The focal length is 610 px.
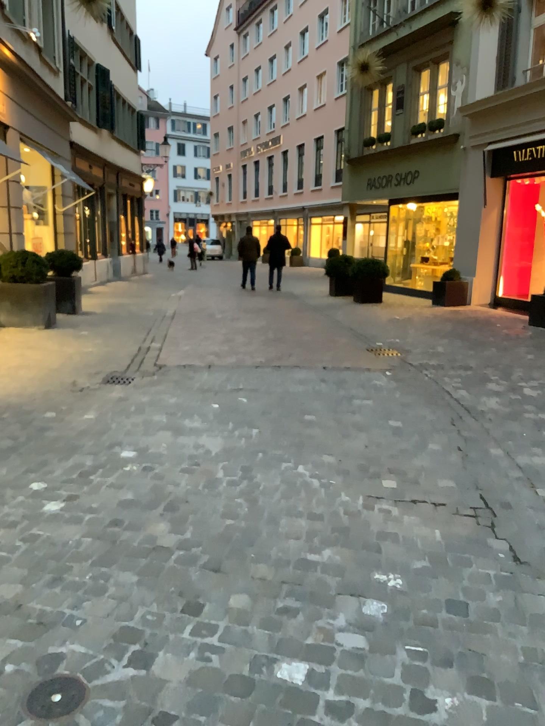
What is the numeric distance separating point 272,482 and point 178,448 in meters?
0.74

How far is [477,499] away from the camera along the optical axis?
3172 millimetres

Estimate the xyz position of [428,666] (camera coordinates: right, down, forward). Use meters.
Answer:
(0.49, 0.98, 1.90)

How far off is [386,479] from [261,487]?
0.72 meters

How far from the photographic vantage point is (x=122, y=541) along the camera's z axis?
2.58 meters

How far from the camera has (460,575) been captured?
2422mm

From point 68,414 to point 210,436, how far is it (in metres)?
1.19

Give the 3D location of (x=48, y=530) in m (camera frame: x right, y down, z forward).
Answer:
(-0.99, 0.78, 2.70)

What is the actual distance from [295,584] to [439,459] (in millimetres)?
1716

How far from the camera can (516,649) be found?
2.01m

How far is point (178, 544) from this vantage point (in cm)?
257

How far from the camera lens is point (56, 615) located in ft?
6.79

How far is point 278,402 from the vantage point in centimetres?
477

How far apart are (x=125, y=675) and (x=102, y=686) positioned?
0.23 feet

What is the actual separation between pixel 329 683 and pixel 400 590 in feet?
1.95

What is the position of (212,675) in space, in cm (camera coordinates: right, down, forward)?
(-18, 96, 182)

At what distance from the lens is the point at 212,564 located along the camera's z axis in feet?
7.96

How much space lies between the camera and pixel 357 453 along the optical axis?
376 centimetres
